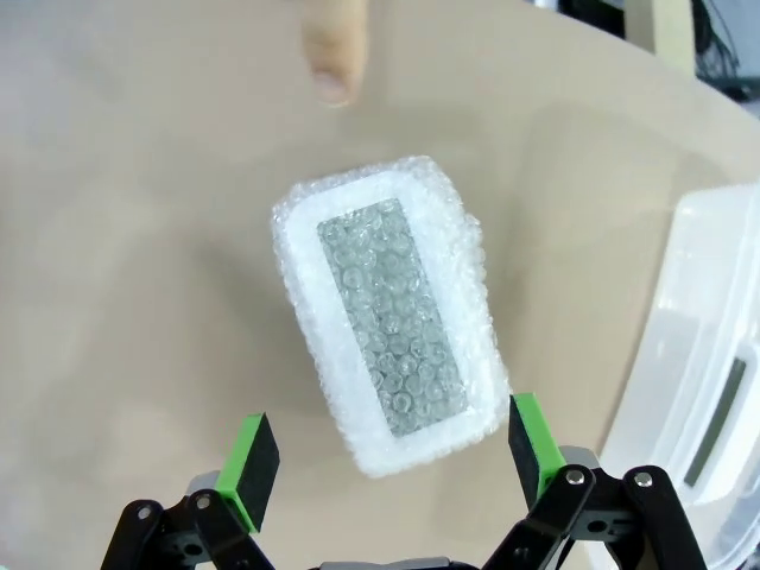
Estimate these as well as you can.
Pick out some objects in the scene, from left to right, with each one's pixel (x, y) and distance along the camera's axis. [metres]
- bubble wrapped white box: [381, 267]; 0.189 m
- clear plastic container: [689, 407]; 0.204 m

